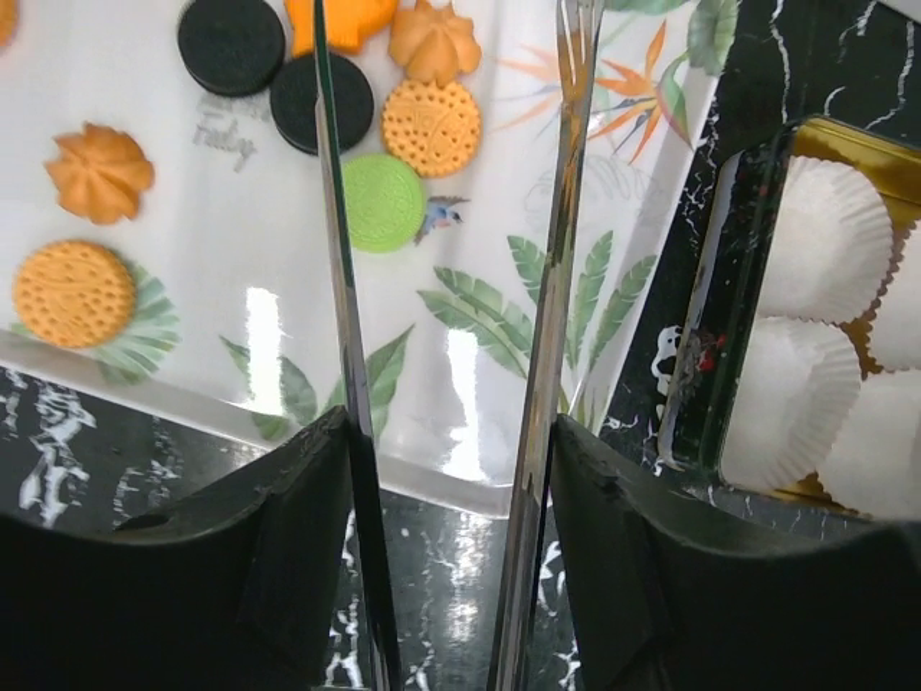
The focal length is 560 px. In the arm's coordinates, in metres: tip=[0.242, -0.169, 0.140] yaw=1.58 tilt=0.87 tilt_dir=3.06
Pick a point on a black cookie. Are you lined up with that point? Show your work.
Black cookie: pixel (232, 39)
Going straight down, the gripper lands at: (428, 390)
Error right in the picture ≈ -0.091 m
Error up in the picture ≈ 0.155 m
Picture right, in the arm's axes = (cos(yaw), sin(yaw)) = (cos(1.58), sin(1.58)) = (-0.009, 1.000)
Picture up, in the arm's axes = (-sin(yaw), cos(yaw)) = (-1.000, -0.009)
Move = error right × picture right + error up × picture up = -0.091 × (-0.009, 1.000) + 0.155 × (-1.000, -0.009) = (-0.154, -0.092) m
Goal = tip + move = (0.242, -0.169) + (-0.154, -0.092) = (0.088, -0.261) m
Distance to move = √((-0.154)² + (-0.092)²) = 0.179 m
Lined up (within 0.02 m)? 0.179 ≥ 0.02, so no
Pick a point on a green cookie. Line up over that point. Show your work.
Green cookie: pixel (384, 193)
Going straight down, the gripper lands at: (428, 390)
Error right in the picture ≈ -0.022 m
Error up in the picture ≈ 0.090 m
Picture right, in the arm's axes = (cos(yaw), sin(yaw)) = (cos(1.58), sin(1.58)) = (-0.009, 1.000)
Picture up, in the arm's axes = (-sin(yaw), cos(yaw)) = (-1.000, -0.009)
Move = error right × picture right + error up × picture up = -0.022 × (-0.009, 1.000) + 0.090 × (-1.000, -0.009) = (-0.090, -0.023) m
Goal = tip + move = (0.242, -0.169) + (-0.090, -0.023) = (0.152, -0.192) m
Distance to move = √((-0.090)² + (-0.023)²) = 0.093 m
Lined up before the move (within 0.02 m)? 0.093 ≥ 0.02, so no
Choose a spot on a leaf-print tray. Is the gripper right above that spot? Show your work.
Leaf-print tray: pixel (228, 351)
Going straight down, the gripper lands at: (428, 390)
Error right in the picture ≈ -0.095 m
Error up in the picture ≈ 0.017 m
Picture right, in the arm's axes = (cos(yaw), sin(yaw)) = (cos(1.58), sin(1.58)) = (-0.009, 1.000)
Picture up, in the arm's axes = (-sin(yaw), cos(yaw)) = (-1.000, -0.009)
Move = error right × picture right + error up × picture up = -0.095 × (-0.009, 1.000) + 0.017 × (-1.000, -0.009) = (-0.016, -0.095) m
Goal = tip + move = (0.242, -0.169) + (-0.016, -0.095) = (0.226, -0.264) m
Distance to move = √((-0.016)² + (-0.095)²) = 0.096 m
Lined up (within 0.02 m)? 0.096 ≥ 0.02, so no
